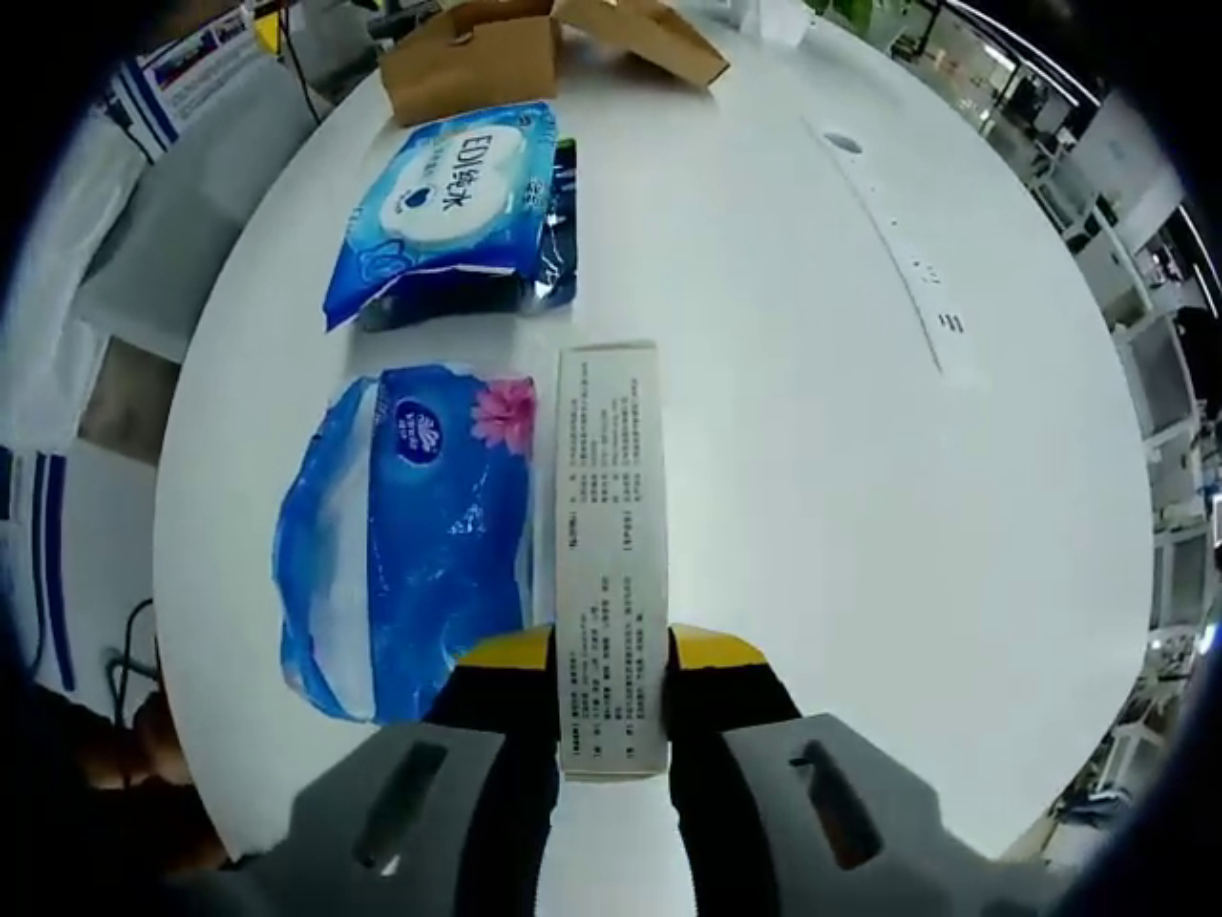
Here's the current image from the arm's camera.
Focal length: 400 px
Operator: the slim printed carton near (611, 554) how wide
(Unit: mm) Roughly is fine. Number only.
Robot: 26
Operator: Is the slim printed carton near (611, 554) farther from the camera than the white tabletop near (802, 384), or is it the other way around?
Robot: white tabletop
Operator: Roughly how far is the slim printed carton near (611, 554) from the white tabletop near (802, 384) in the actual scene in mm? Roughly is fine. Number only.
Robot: 137
